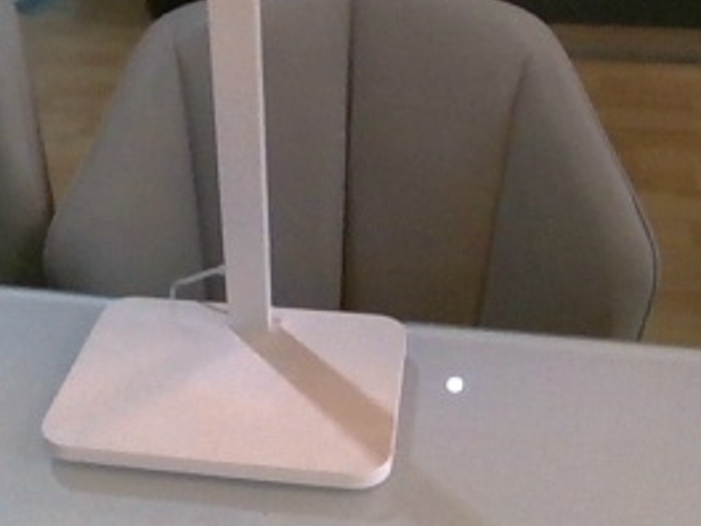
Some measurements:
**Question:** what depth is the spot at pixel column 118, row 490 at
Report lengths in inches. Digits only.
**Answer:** 25.3

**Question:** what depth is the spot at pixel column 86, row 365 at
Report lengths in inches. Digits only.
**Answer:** 28.1

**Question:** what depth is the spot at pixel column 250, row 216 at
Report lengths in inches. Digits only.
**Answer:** 27.1

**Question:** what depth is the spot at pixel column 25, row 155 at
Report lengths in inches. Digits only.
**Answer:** 38.0

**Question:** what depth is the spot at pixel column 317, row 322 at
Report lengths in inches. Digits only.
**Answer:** 30.0

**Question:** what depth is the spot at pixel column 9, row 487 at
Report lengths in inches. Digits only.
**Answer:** 25.2

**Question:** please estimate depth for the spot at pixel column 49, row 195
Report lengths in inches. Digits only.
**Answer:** 38.7

